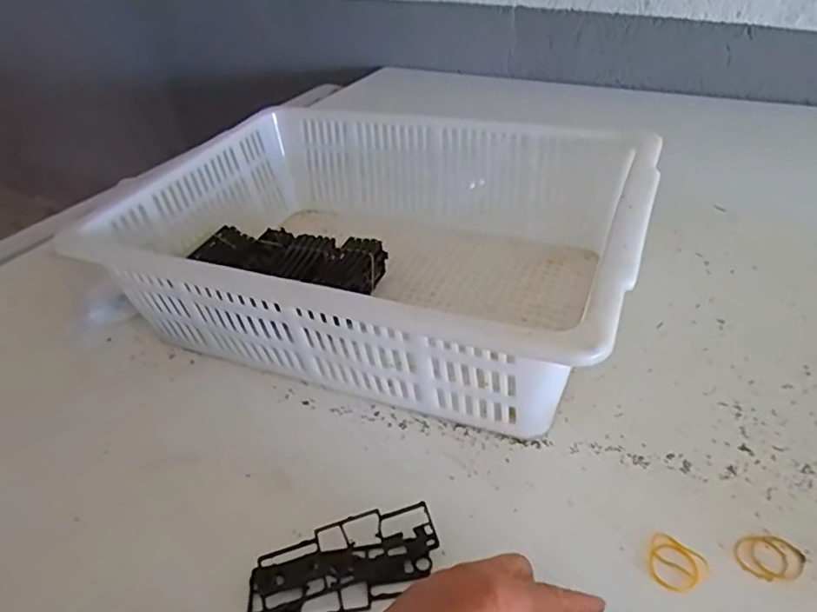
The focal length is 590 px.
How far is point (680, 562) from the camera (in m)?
0.379
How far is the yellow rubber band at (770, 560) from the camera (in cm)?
38.2
